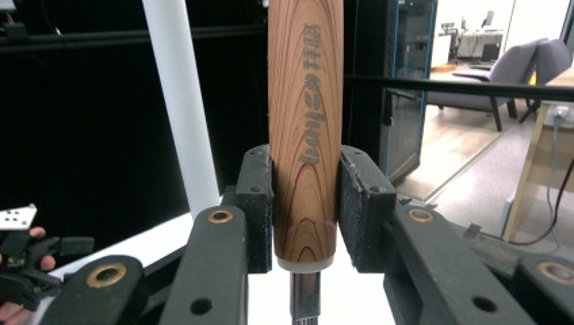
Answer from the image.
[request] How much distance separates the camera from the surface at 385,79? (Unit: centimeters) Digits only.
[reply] 113.4
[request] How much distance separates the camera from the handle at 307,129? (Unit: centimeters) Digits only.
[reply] 9.0
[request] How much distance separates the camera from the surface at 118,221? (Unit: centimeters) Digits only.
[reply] 118.7
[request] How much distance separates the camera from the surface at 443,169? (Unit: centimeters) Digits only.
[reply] 222.8
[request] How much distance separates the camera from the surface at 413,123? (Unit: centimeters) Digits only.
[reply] 204.4
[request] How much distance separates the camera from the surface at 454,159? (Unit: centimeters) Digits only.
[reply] 236.9
